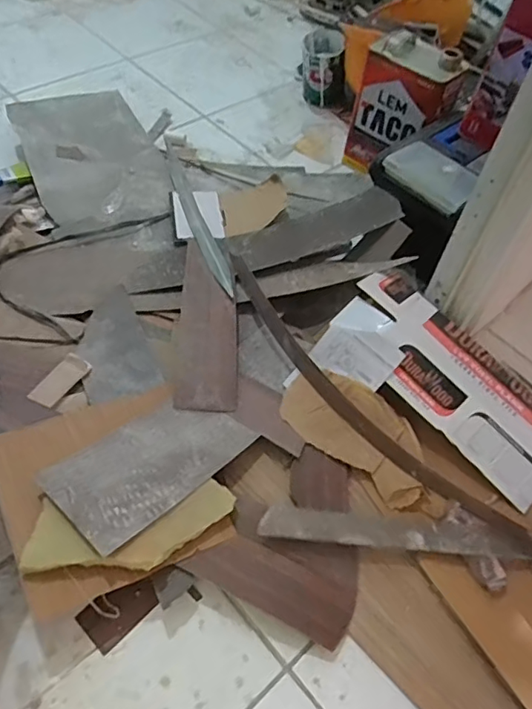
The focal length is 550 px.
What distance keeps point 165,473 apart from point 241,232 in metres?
0.503

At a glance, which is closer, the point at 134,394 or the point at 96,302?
the point at 134,394

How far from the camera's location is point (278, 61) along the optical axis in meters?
1.459

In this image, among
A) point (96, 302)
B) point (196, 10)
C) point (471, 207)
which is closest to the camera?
point (471, 207)

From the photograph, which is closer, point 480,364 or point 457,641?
point 457,641

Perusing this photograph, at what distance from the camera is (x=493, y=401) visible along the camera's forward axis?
76.8 centimetres

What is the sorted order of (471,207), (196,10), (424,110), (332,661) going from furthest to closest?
(196,10) → (424,110) → (471,207) → (332,661)

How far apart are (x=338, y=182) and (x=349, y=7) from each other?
841 mm

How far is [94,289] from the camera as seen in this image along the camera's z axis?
895mm

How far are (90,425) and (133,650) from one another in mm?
273

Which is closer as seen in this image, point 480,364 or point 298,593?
point 298,593

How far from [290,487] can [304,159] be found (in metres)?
0.769

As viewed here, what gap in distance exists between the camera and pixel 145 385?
791mm

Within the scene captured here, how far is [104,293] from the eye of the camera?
89.2cm

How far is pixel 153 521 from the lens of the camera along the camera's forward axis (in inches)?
24.89

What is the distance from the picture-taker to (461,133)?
0.976 m

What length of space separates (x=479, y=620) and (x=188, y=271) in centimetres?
62.8

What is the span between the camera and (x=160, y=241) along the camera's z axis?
1001mm

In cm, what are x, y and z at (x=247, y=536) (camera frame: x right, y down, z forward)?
(-2.3, 22.1, 67.2)

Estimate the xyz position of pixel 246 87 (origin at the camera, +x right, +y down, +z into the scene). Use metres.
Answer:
(-0.049, -0.673, 1.389)

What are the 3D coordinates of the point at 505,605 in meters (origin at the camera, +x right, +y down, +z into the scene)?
(0.286, 0.300, 0.661)

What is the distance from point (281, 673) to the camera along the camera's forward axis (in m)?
0.613

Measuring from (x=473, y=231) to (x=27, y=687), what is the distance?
766 millimetres
